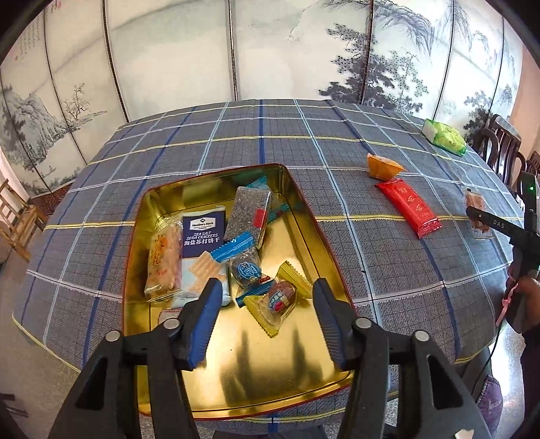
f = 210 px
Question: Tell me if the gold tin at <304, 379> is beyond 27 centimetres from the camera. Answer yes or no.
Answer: No

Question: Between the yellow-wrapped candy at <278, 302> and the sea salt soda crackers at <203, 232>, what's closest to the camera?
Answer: yellow-wrapped candy

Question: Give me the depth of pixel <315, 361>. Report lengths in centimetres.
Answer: 14.7

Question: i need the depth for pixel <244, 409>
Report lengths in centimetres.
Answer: 11.7

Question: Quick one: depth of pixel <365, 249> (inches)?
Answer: 8.8

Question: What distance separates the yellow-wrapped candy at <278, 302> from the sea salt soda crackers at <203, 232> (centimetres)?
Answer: 10.9

